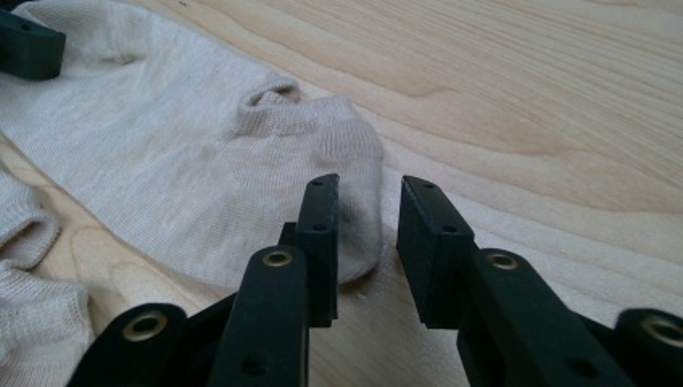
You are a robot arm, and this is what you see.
Question: From this vantage point, how far off is point (82, 244)?
Answer: 116 millimeters

Question: what depth is point (84, 266) at
Answer: 113 millimeters

Question: Which is farther from the spot the photo was taken from, point (245, 239) or point (235, 112)?
Answer: point (235, 112)

Question: Find the depth of point (585, 73).
Answer: 145 millimeters

Question: Work out how far point (42, 102) is from the camera's viewpoint.
Answer: 141 millimeters

